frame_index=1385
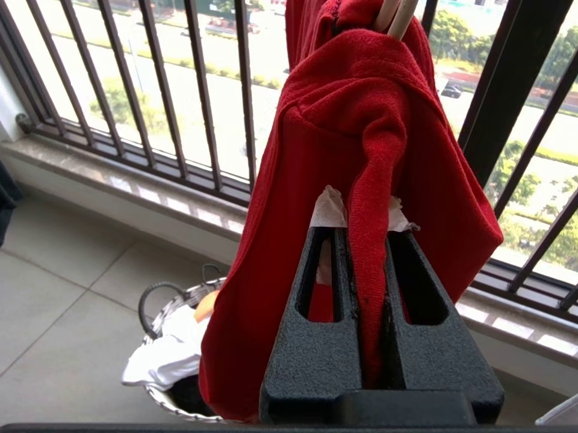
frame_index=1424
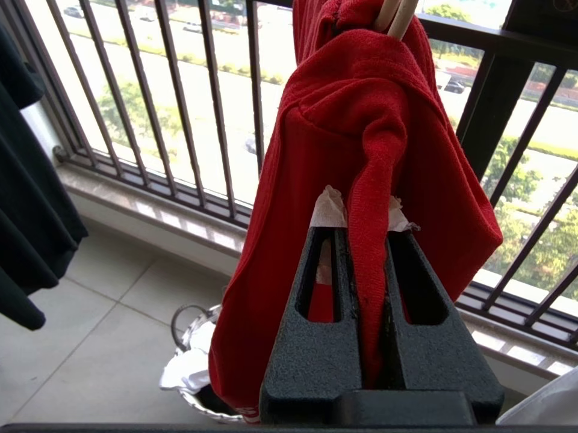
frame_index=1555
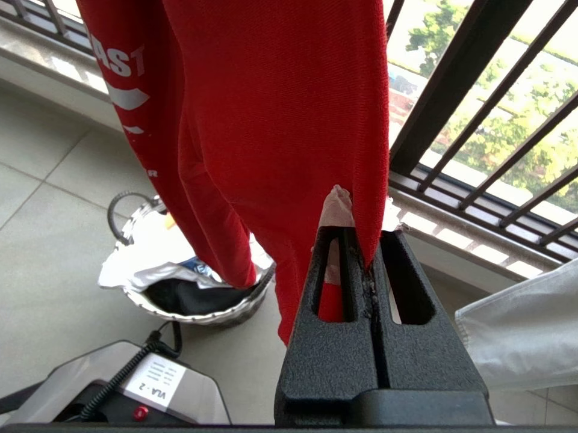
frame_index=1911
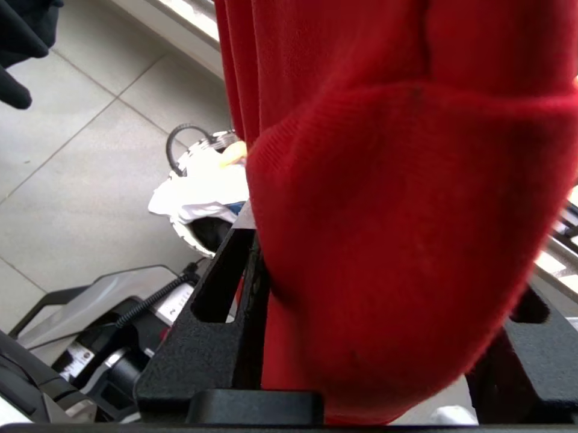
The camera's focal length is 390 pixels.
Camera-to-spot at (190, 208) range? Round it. approximately 0.89 metres
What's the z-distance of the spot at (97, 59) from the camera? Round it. approximately 1.40 metres
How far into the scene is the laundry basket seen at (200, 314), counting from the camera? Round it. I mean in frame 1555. approximately 0.86 metres
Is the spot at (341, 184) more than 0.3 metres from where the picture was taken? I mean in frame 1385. no
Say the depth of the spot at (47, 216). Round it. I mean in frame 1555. approximately 1.26 metres
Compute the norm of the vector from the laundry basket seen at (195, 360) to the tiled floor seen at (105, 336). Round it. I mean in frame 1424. approximately 0.61 metres
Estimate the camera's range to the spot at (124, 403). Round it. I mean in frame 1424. approximately 1.28 metres
